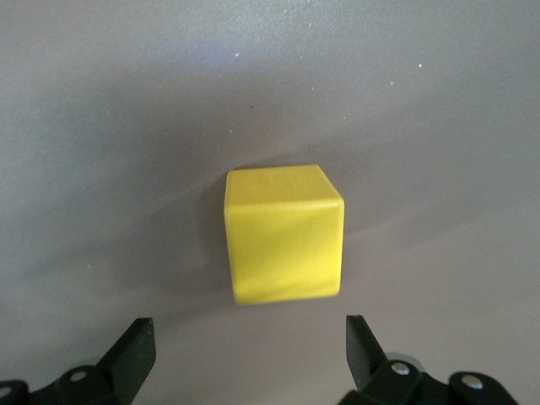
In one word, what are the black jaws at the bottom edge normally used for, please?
Gripping
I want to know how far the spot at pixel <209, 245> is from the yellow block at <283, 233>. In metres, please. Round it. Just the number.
0.07
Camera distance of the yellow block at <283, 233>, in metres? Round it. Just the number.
0.14
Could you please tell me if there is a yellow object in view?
Yes, there is a yellow block near the middle of the photo.
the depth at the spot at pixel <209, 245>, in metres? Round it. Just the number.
0.20
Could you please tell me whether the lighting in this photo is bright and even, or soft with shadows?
The lighting is fairly soft, with dim shadows across the grey surface.
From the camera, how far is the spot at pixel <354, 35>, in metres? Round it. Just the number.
0.16
